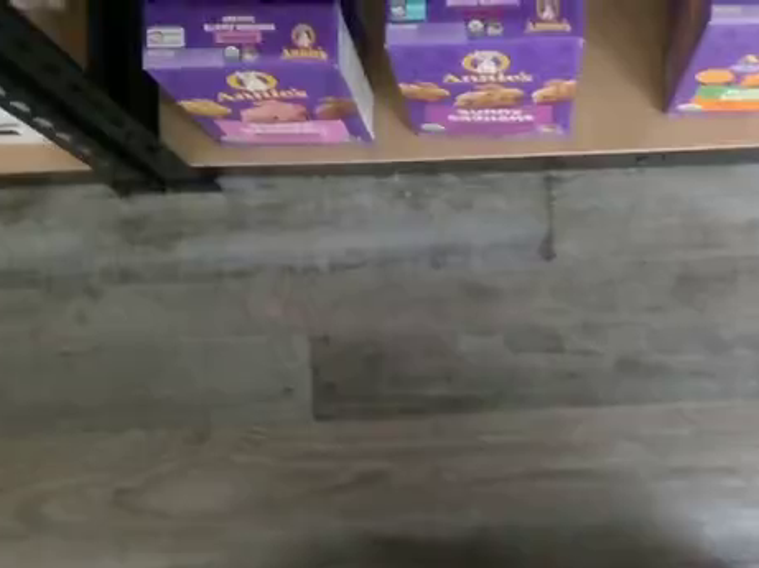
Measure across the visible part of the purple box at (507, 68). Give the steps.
Actual size ≈ 13.7 cm
Opposite edges: (394, 68), (580, 68)
Size in the image = 580 - 394 = 186 px
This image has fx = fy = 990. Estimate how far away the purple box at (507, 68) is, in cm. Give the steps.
Depth = focal length · actual size / size in the image = 990 · 13.7 / 186 = 72.9 cm
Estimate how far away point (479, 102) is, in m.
0.802
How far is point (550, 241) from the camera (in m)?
0.957
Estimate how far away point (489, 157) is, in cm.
90.1
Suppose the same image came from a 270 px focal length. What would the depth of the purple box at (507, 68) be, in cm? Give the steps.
Depth = focal length · actual size / size in the image = 270 · 13.7 / 186 = 19.9 cm
